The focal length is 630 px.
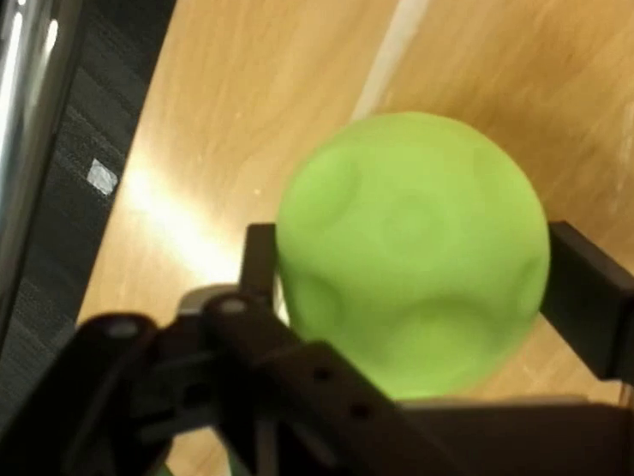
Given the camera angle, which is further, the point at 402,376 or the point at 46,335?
the point at 46,335

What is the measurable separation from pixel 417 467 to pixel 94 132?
1145 millimetres

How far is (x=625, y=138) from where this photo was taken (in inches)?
5.88

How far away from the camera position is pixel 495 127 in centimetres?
15.7

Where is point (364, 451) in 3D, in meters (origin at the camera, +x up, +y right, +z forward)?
(-0.025, 0.005, 0.072)

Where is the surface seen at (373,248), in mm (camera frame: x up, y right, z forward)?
(-2, 11, 125)

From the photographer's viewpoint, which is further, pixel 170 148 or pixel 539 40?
pixel 170 148

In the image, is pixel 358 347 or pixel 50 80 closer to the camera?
pixel 358 347

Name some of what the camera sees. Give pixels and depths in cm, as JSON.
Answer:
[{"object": "yellow-green ball", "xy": [413, 253], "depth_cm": 12.4}]

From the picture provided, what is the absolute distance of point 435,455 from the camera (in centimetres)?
7.2

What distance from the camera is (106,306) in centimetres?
20.2

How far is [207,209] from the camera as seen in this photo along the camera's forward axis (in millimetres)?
183

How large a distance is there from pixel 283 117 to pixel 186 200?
39 mm

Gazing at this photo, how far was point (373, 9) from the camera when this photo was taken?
0.16m

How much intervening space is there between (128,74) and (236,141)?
97.3 centimetres

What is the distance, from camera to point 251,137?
0.571 ft

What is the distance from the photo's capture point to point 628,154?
0.491ft

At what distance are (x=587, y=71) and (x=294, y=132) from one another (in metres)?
0.07
